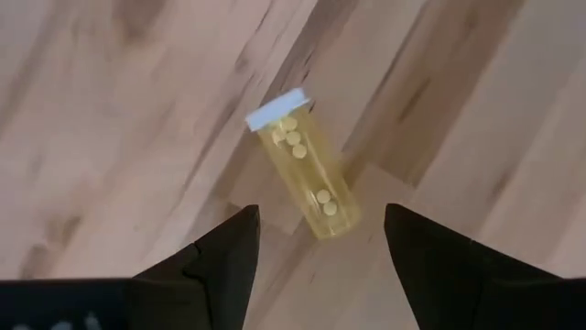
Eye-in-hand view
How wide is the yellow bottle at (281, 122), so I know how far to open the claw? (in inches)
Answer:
~1.0 inches
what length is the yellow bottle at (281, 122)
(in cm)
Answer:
~7.1 centimetres
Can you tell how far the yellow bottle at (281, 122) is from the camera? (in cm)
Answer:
~13.5 centimetres
